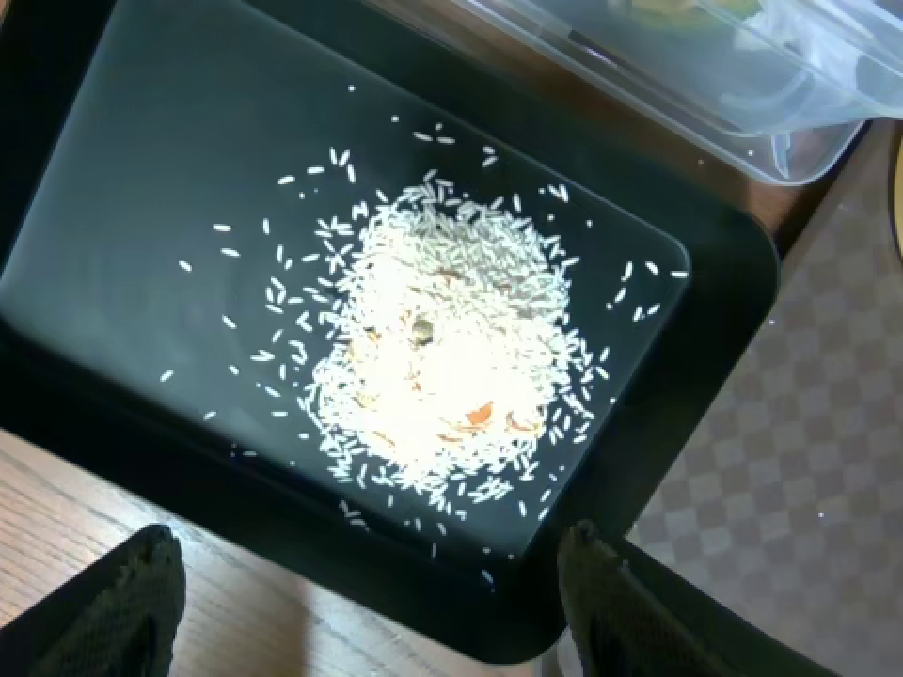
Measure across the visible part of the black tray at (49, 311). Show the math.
Actual size: about 18.8 cm
Opposite edges: (205, 525), (443, 49)
Apparent size = sqrt((443 - 205)^2 + (525 - 49)^2) = 532 px
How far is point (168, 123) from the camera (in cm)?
23.7
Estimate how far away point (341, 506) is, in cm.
26.1
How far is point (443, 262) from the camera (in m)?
0.241
